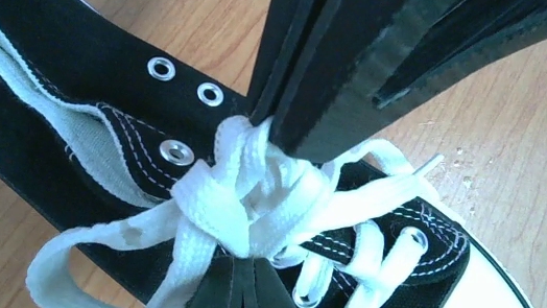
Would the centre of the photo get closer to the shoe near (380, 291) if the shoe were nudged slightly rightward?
no
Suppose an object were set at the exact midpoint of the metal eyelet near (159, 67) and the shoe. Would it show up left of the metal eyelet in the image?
no
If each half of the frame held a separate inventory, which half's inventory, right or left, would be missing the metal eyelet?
right
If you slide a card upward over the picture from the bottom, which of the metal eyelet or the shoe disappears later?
the metal eyelet
